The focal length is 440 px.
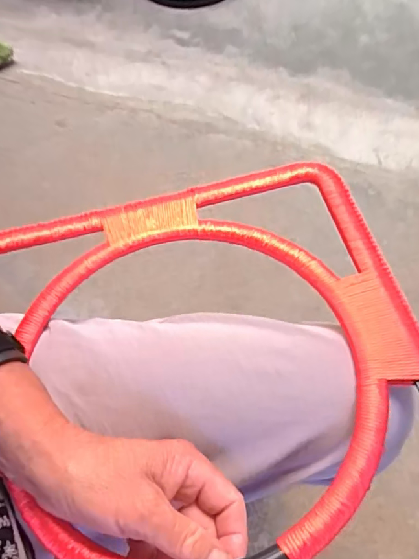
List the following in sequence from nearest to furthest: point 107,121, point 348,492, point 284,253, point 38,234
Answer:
1. point 348,492
2. point 284,253
3. point 38,234
4. point 107,121

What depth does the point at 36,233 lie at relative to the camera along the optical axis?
387mm

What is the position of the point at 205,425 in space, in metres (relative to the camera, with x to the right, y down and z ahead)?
(-0.002, 0.099, 0.284)

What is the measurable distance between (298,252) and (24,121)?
1.077 meters

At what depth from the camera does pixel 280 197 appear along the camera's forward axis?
3.462 ft

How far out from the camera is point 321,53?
1.385 m

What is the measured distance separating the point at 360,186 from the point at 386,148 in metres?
0.143

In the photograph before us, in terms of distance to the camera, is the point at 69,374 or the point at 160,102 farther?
the point at 160,102

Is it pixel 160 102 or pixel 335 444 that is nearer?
pixel 335 444

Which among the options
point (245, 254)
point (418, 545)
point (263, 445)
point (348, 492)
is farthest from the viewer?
point (245, 254)

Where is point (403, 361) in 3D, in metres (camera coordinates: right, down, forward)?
(0.129, 0.056, 0.287)

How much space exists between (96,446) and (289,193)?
2.916 ft

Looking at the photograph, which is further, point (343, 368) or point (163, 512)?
point (343, 368)

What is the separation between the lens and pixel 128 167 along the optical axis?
3.764 feet

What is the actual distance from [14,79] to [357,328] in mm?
1380

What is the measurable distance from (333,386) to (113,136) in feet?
3.280

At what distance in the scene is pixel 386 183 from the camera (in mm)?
1090

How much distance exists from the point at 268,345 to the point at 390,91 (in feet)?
3.897

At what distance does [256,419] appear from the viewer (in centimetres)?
28.3

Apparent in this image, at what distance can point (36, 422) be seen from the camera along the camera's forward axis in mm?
246

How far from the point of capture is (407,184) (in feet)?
3.561

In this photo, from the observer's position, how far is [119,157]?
1131 mm

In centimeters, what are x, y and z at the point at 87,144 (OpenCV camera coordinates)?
(-30.3, -32.7, 112.7)
